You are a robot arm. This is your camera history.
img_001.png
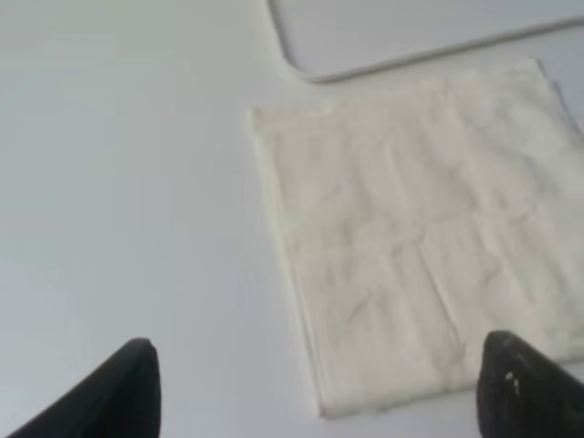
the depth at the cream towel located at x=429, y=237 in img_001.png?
0.398 metres
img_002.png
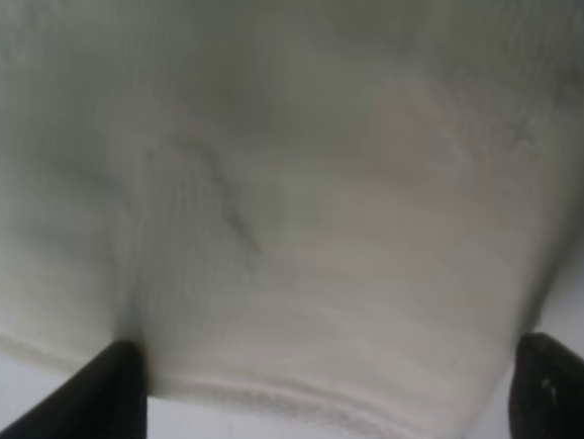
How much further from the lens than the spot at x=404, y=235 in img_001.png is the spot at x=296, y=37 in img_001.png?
0.091 metres
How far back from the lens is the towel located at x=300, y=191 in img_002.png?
0.113 metres
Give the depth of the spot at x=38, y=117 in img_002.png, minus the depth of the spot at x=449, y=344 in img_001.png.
-0.258 metres
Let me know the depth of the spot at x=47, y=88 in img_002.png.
0.105 metres
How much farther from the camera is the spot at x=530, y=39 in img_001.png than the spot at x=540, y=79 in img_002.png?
0.379 metres
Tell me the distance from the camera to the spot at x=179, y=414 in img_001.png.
0.348 metres
